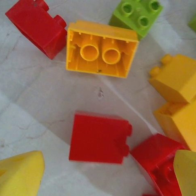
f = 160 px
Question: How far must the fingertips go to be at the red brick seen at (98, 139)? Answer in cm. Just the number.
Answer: 2

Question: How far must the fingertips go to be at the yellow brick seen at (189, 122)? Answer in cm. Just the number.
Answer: 7

